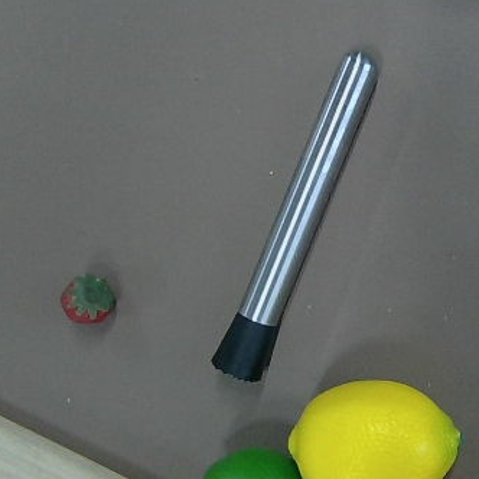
Question: Viewed from the camera, which direction does the lemon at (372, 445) move if it trades places with the strawberry at (87, 300): left or right? Return JSON.
Answer: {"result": "left"}

Question: To shift the view from the strawberry at (87, 300) toward the lemon, should the camera pan left or right? Return JSON.
Answer: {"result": "right"}

Question: Comparing the lemon with the strawberry at (87, 300), is it an error to call the lemon the larger one? Return JSON.
Answer: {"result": "no"}

